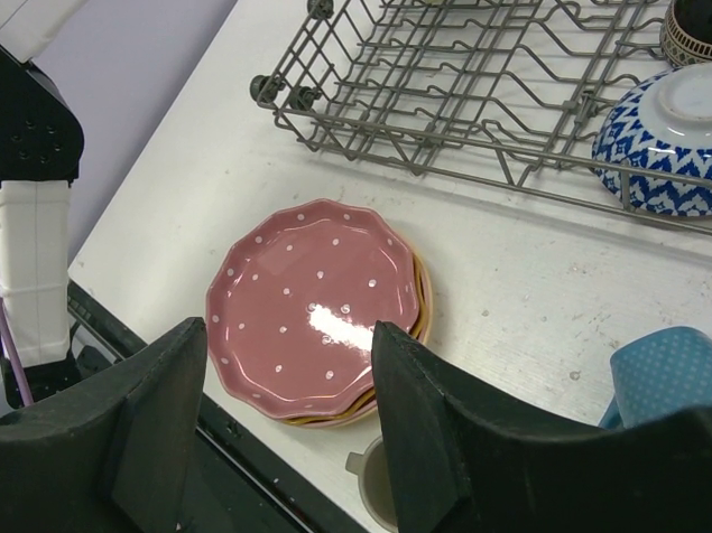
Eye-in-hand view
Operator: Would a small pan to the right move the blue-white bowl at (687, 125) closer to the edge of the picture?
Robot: no
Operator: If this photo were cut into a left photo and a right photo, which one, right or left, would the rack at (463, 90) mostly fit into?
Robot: right
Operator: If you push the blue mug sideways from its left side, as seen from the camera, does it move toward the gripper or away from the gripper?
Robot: away from the gripper
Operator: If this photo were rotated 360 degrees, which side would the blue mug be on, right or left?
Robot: right
